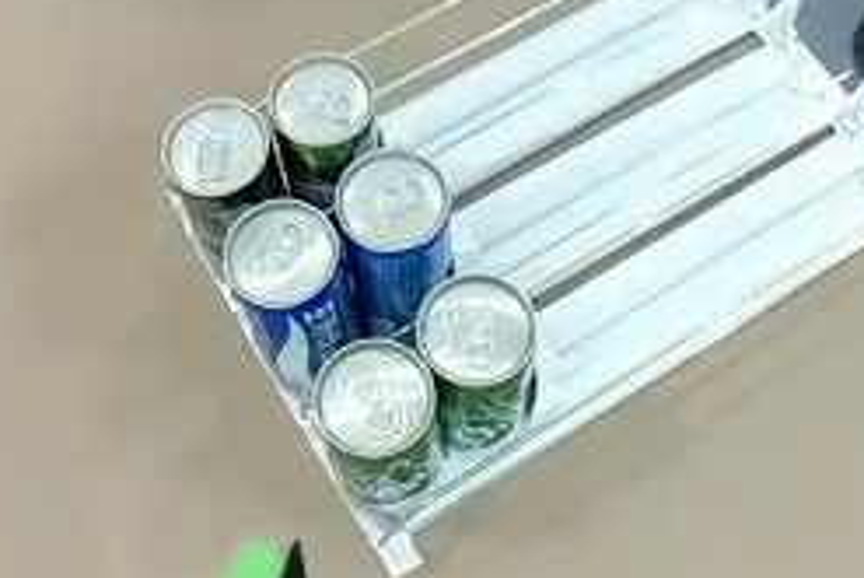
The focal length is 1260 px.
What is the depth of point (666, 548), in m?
0.643
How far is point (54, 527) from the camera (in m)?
0.611
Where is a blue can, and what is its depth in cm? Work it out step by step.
Pixel: (393, 201)
Edges: (350, 251), (448, 226)
Size in pixels = √((448 - 350)² + (251 - 226)²) = 101 px
Actual size ≈ 4.5 cm
Distance from the camera = focal length · actual size / size in pixels = 1260 · 4.5 / 101 = 56.1 cm
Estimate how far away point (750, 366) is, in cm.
69.0
